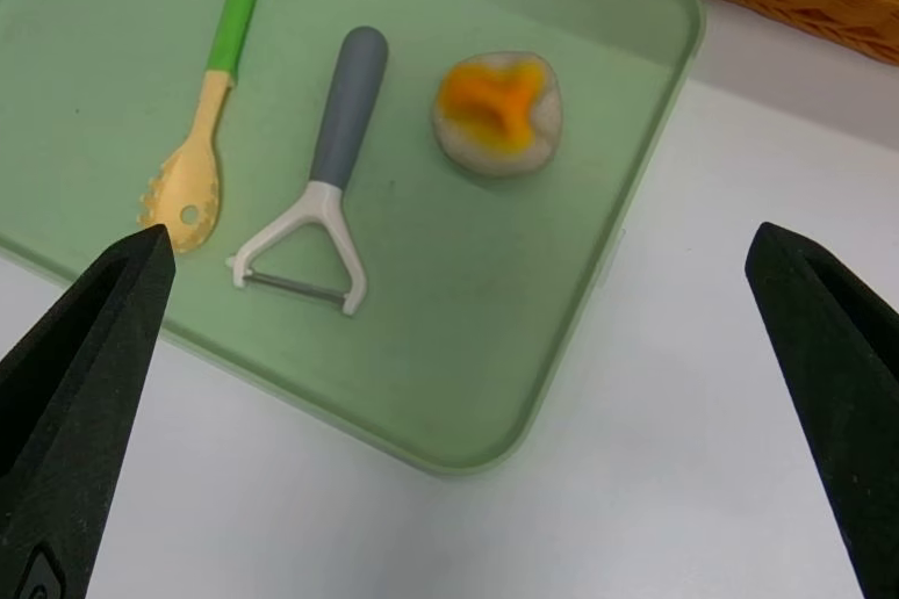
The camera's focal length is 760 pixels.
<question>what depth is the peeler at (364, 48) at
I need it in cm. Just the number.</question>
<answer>37.2</answer>
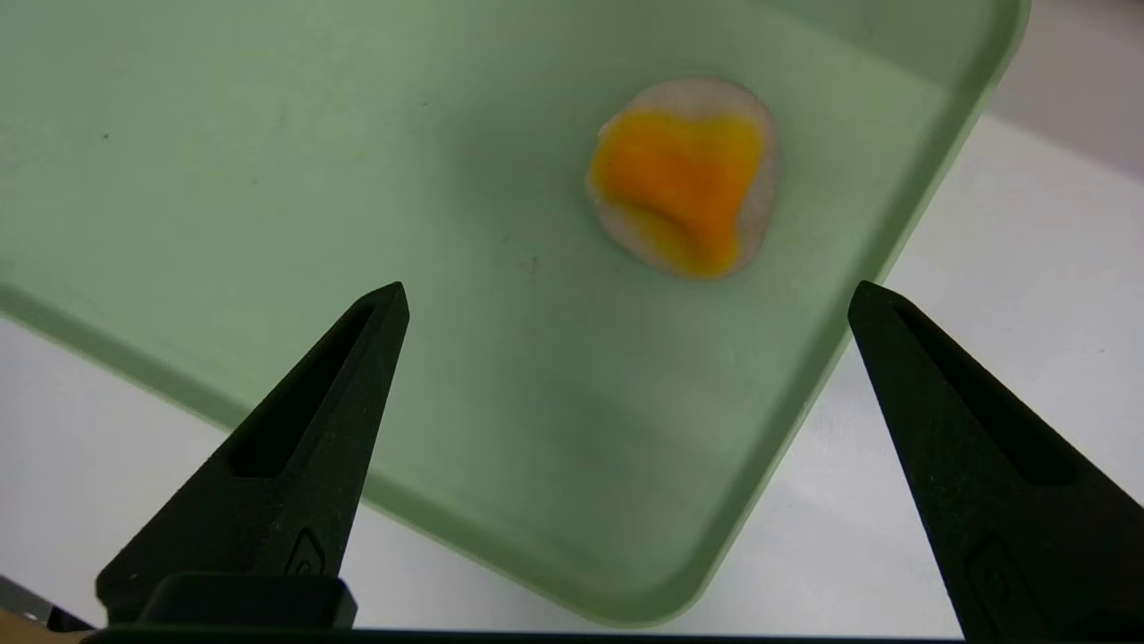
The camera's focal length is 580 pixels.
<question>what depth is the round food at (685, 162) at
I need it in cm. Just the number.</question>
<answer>16.0</answer>
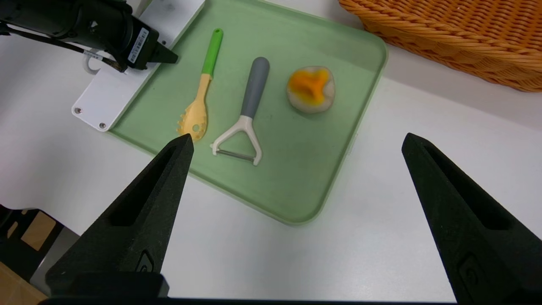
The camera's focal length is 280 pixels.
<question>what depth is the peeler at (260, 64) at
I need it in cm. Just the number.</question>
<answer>36.2</answer>
